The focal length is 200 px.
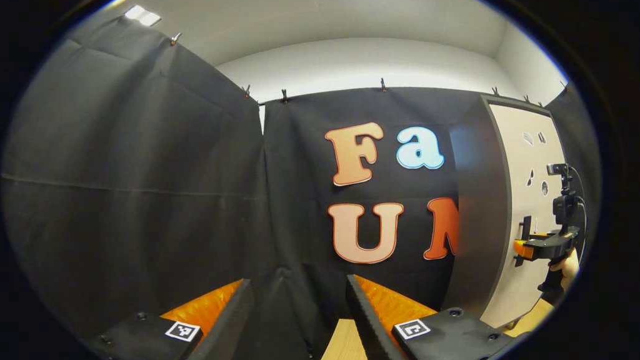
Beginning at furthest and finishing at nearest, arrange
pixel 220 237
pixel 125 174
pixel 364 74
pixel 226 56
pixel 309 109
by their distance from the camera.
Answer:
pixel 226 56, pixel 364 74, pixel 309 109, pixel 220 237, pixel 125 174

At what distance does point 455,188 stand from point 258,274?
3.254ft

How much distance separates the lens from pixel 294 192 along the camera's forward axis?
0.990 m

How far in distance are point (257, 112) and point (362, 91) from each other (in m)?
0.606

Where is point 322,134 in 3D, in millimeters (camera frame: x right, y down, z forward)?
(18, -268, 1005)

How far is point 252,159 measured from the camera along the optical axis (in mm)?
890

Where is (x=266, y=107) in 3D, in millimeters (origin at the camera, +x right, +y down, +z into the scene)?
(-311, -500, 1104)

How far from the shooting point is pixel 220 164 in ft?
2.213

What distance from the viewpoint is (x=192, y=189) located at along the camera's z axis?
521 millimetres

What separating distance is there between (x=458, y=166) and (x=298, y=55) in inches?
76.21

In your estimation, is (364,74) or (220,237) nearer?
(220,237)

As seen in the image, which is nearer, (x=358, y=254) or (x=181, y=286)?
(x=181, y=286)

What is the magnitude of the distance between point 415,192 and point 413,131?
344 mm

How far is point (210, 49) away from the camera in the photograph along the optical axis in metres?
1.621

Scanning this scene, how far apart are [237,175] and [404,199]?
734 mm

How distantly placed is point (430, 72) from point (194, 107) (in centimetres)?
190.6

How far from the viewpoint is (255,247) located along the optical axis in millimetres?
757

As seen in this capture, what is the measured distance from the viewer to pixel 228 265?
58.2 centimetres

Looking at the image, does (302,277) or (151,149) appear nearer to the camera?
(151,149)

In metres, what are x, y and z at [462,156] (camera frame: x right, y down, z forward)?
(0.529, -0.104, 0.595)

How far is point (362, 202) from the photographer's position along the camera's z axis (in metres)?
0.901

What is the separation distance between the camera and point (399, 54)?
148.6 centimetres

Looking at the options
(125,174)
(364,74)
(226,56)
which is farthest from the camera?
(226,56)
